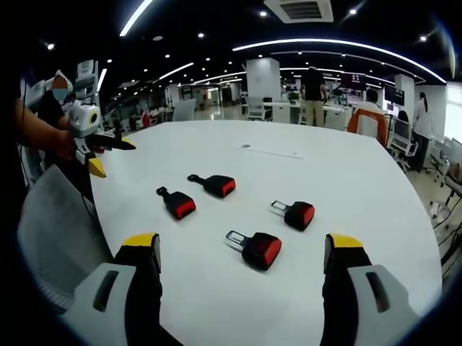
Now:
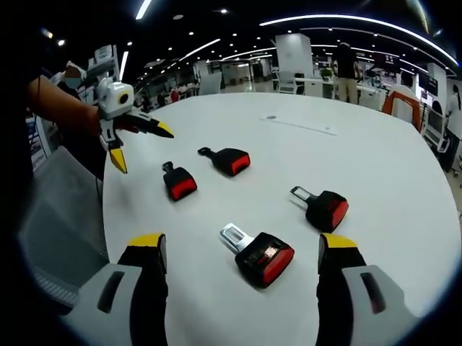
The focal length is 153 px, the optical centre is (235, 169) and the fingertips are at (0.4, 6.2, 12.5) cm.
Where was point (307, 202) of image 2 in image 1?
[284, 211]
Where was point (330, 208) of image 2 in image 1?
[301, 213]
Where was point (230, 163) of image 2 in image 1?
[221, 187]
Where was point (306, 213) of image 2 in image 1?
[284, 218]
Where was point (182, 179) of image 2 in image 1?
[183, 202]
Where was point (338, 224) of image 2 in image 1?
[309, 223]
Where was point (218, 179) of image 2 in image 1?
[210, 200]
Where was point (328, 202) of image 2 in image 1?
[299, 209]
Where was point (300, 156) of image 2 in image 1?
[274, 178]
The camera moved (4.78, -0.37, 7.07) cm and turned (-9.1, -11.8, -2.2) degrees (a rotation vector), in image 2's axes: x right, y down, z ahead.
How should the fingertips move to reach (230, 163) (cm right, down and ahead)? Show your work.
Match in image 1: (221, 187)
Lens distortion: small
Without the rotation = (221, 187) rotated by (9.1, 11.8, 2.2) degrees = (252, 163)
Shift in x = 252 - 230 = 22 px
Pixels from centre = 252 - 235 = 17 px
Depth = (focal length · move right - pixels from centre · move ahead) / shift = (153 · 4.78 - 17 · 7.07) / 22 = (731.34 - 120.19) / 22 = 611.15 / 22 = 27.8 cm
Right of the camera = (x - centre x) · depth / focal length = (230 - 235) · 27.8 / 153 = -0.9 cm
Down from the camera = (y - centre y) · depth / focal length = (163 - 169) · 27.8 / 153 = -1.1 cm
Offset = (right, down, depth) - fingertips = (-0.9, -1.1, 27.8) - (0.4, 6.2, 12.5) = (-1.3, -7.3, 15.3) cm
Would the fingertips close on that exact spot? no
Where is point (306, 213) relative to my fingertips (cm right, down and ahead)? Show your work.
Match in image 1: (284, 218)
Lens distortion: large, but it mostly cancels out here
Without the rotation = (284, 218) rotated by (9.1, 11.8, 2.2) degrees = (317, 198)
Shift in y = 198 - 213 = -15 px
Pixels from centre = 198 - 169 = 29 px
Depth = (focal length · move down - pixels from centre · move ahead) / shift = (153 · (-0.37) - 29 · 7.07) / (-15) = (-56.61 - 205.03) / (-15) = -261.64 / (-15) = 17.4 cm
Right of the camera ≈ 8.9 cm
Down from the camera ≈ 5.6 cm
Offset = (right, down, depth) - fingertips = (8.9, 5.6, 17.4) - (0.4, 6.2, 12.5) = (8.5, -0.6, 4.9) cm
Would the fingertips close on that exact spot? no
